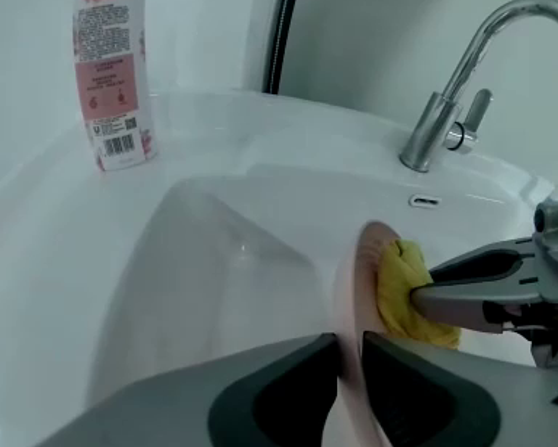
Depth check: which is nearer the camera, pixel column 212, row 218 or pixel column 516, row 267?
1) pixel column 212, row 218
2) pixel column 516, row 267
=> 2)
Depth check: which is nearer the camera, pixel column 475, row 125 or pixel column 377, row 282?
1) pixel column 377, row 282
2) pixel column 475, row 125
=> 1)
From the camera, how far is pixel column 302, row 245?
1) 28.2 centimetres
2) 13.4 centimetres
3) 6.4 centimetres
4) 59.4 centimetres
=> 1)
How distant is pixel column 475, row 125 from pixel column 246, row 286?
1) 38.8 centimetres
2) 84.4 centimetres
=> 1)
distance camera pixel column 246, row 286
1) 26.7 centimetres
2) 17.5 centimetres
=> 1)
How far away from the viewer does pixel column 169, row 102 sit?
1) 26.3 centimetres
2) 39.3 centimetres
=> 1)
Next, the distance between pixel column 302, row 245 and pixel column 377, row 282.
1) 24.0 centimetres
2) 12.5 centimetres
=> 2)
